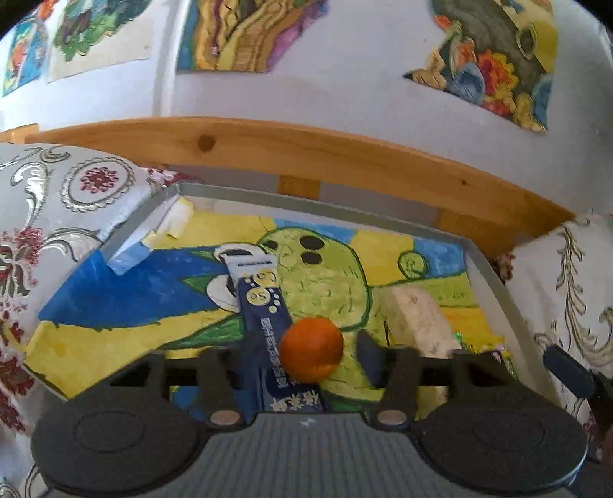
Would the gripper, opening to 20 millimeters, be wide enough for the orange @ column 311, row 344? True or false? False.
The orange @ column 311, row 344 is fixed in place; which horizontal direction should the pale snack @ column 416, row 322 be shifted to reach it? left
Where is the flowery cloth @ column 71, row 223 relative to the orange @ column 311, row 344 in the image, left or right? left
